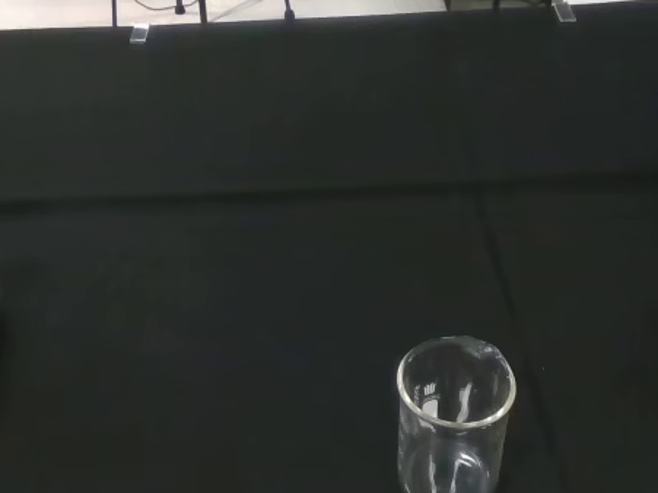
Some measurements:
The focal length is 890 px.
- distance camera to the cloth located at (x=258, y=342) (inches): 26.2
- viewer distance to point (x=75, y=136) (inches): 34.3
- viewer distance to point (x=479, y=330) (inches): 26.5
- point (x=178, y=309) depth value (inches): 27.3
- viewer distance to point (x=464, y=257) (inches): 28.9
